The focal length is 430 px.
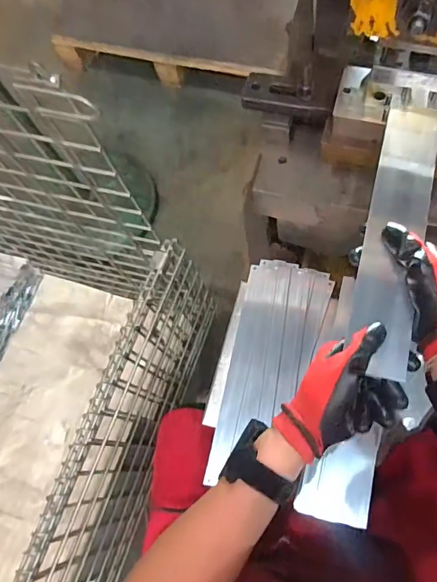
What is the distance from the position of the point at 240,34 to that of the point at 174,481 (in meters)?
1.317

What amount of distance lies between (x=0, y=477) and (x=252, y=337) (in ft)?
2.495

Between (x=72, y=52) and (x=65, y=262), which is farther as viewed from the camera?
(x=72, y=52)

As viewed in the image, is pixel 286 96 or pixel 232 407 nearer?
pixel 286 96

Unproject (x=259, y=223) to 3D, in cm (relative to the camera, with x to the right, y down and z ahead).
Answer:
(7.8, -11.6, 75.3)

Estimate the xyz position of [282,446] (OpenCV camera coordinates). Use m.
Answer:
(0.058, 0.137, 0.360)

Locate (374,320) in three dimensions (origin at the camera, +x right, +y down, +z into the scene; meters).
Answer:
(0.155, 0.029, 0.397)

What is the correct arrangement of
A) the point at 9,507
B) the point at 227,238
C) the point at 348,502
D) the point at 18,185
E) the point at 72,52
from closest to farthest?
1. the point at 348,502
2. the point at 18,185
3. the point at 9,507
4. the point at 227,238
5. the point at 72,52

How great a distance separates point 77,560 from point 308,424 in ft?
1.940

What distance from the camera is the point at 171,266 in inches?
32.89

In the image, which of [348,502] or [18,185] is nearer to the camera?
[348,502]

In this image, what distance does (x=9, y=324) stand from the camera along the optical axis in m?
1.145

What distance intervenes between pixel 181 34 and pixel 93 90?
0.344 m

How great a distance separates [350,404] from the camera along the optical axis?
37.2 cm

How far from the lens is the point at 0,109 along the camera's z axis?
572 millimetres

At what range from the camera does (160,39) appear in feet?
4.605

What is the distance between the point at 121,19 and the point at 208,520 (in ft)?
4.848

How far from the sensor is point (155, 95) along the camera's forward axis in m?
1.482

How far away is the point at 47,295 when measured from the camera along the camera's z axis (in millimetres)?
1174

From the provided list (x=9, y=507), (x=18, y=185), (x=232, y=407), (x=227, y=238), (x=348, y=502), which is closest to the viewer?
(x=348, y=502)

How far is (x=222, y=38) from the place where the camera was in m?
1.374

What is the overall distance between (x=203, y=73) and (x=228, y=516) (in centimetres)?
143.0

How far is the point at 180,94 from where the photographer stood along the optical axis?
4.774 ft
